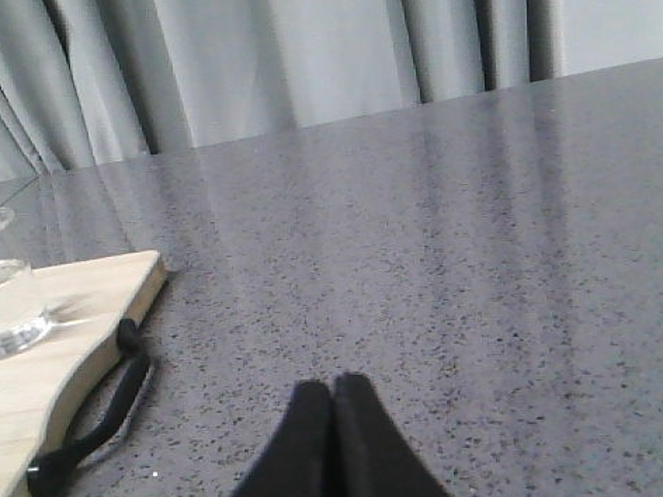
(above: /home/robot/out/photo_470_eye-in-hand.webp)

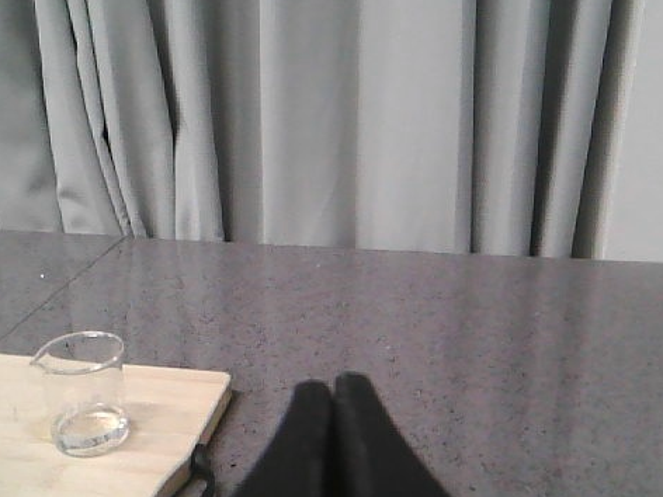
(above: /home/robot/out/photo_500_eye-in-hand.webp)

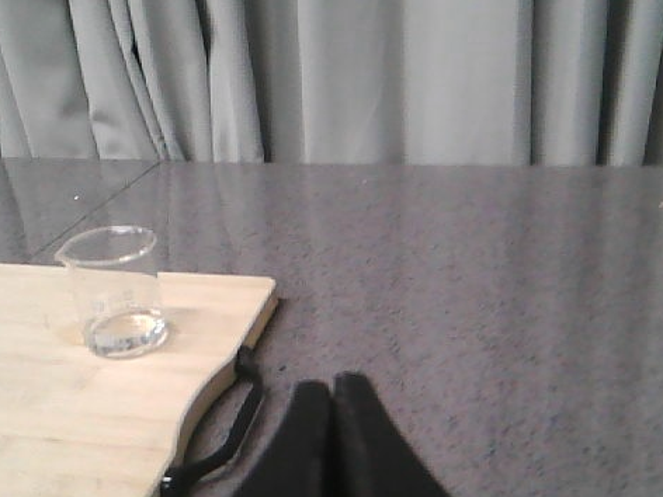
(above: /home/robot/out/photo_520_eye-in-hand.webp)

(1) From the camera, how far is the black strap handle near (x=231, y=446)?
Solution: 0.314 metres
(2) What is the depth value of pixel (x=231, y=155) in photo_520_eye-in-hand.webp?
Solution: 0.786 metres
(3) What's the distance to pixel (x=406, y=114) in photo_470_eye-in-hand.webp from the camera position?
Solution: 0.686 metres
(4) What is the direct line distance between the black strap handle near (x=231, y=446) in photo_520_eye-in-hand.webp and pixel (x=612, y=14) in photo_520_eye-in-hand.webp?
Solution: 0.590 metres
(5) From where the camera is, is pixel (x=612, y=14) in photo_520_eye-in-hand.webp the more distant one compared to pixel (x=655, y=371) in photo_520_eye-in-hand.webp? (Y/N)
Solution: Y
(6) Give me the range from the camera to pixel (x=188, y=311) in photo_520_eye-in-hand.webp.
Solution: 0.420 metres
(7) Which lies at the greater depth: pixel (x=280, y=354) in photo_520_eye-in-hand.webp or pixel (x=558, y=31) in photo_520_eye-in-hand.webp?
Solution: pixel (x=558, y=31) in photo_520_eye-in-hand.webp
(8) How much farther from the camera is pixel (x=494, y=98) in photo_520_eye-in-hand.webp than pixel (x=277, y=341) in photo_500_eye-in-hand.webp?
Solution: 0.123 metres
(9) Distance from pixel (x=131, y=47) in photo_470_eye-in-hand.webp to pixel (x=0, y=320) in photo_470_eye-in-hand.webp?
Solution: 0.459 metres
